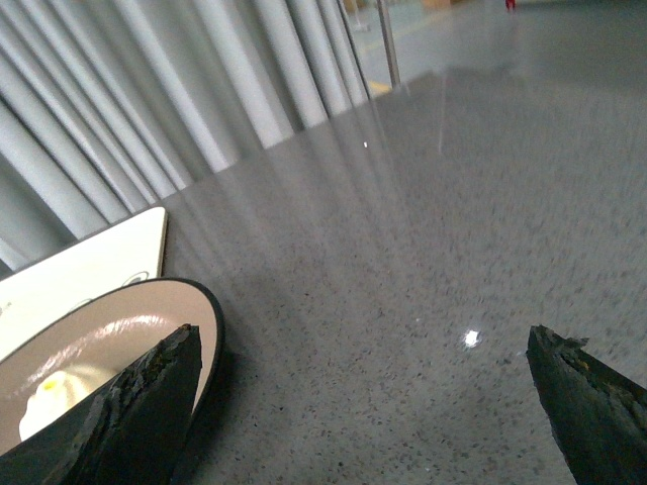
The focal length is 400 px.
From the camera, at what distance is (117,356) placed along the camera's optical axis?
0.308 m

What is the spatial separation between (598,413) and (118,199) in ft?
2.222

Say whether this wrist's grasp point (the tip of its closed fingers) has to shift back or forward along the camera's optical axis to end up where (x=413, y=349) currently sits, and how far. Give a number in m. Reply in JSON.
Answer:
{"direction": "forward", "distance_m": 0.140}

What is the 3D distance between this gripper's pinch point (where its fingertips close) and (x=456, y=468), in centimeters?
12.3

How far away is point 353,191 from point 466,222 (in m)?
0.146

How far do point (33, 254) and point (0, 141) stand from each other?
0.568 feet

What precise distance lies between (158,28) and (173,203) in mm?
243

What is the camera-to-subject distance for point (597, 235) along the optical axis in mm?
254

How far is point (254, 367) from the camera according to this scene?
27.8cm

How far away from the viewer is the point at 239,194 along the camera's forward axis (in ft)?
1.809

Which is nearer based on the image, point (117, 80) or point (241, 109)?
point (117, 80)

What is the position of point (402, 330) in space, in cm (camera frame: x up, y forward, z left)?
(-5.3, 25.5, -5.0)

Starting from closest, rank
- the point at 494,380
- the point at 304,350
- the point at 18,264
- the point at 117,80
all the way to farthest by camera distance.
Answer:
the point at 494,380
the point at 304,350
the point at 117,80
the point at 18,264

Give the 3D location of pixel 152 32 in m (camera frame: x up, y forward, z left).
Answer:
(0.289, 0.537, 0.231)

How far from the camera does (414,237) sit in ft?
1.069

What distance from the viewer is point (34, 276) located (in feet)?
1.933

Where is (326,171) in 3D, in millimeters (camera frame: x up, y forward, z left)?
(95, 506, -3)

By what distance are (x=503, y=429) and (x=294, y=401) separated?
11.7 cm

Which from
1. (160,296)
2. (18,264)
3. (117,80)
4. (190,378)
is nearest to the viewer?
(190,378)

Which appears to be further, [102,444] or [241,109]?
[241,109]

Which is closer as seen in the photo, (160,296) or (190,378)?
(190,378)

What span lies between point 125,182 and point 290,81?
300mm

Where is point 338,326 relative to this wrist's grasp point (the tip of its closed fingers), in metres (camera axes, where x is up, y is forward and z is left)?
(-0.033, 0.178, -0.002)

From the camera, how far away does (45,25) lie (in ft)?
1.611

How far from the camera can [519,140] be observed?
383 millimetres

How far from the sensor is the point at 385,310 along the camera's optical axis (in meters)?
0.274

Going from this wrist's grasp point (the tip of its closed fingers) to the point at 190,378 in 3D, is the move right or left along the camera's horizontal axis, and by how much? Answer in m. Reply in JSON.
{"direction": "left", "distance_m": 0.039}
